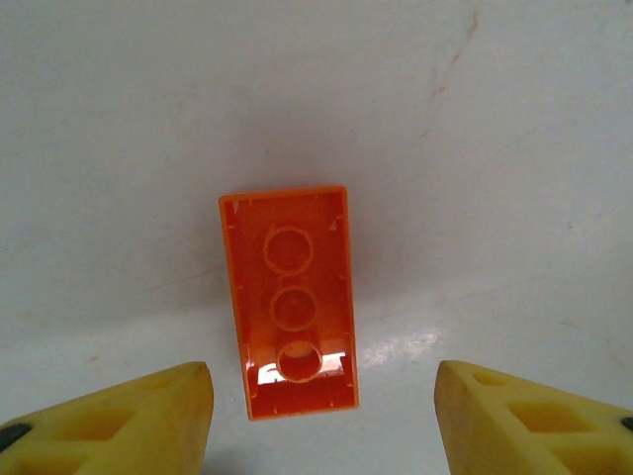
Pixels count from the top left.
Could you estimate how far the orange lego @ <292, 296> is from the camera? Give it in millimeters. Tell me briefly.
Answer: Estimated at 104 mm.
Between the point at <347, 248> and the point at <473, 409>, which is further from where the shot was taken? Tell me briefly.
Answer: The point at <347, 248> is further.
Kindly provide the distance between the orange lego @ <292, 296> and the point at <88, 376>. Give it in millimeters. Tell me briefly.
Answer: My estimate is 69 mm.
